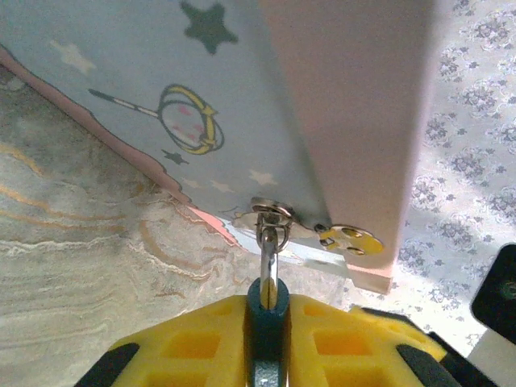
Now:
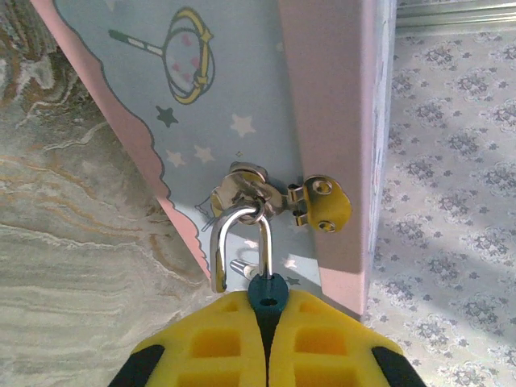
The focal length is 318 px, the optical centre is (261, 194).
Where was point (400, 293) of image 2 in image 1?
[410, 259]
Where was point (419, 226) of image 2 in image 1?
[431, 190]
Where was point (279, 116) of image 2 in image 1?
moved
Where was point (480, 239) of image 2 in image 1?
[495, 200]
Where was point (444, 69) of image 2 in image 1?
[460, 15]
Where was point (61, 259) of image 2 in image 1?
[0, 271]
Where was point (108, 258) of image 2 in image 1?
[79, 260]
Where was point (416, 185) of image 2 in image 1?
[427, 146]
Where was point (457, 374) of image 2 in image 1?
[469, 337]
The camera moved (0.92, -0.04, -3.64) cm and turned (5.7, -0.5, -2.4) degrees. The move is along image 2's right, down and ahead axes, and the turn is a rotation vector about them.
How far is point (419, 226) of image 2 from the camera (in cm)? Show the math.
In image 1: (431, 190)
Lens distortion: small
Corrected for the turn = (431, 190) rotated by (-5.7, 0.5, 2.4) degrees = (435, 229)
Parallax in x = 435 - 419 = 16 px
Pixels from centre = 435 - 261 = 174 px
Depth = (focal length * move right - pixels from centre * move ahead) / parallax = (318 * 0.92 - 174 * (-3.64)) / 16 = (292.56 - (-633.36)) / 16 = 925.92 / 16 = 57.9 cm
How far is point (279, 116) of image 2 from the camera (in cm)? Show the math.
In image 1: it moved, so can't triangulate
Depth: about 7.3 cm
